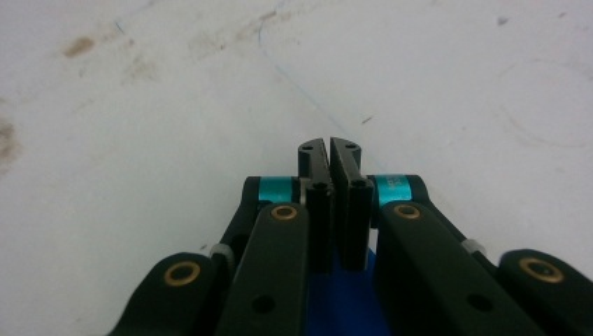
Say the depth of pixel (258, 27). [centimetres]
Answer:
16.9 cm.
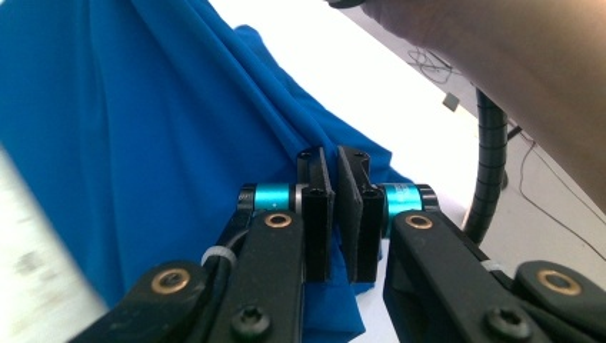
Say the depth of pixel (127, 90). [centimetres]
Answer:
15.2 cm.
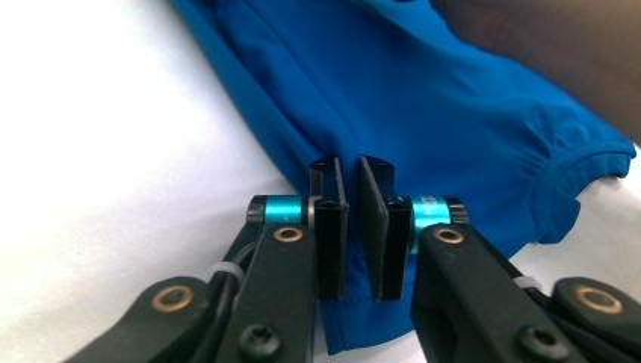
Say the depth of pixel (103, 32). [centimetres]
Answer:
11.2 cm.
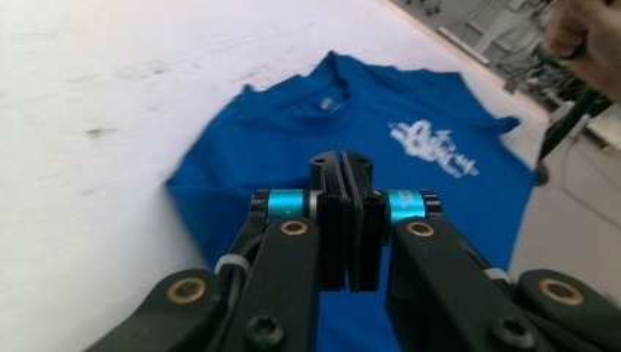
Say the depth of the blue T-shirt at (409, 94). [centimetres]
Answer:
35.0 cm.
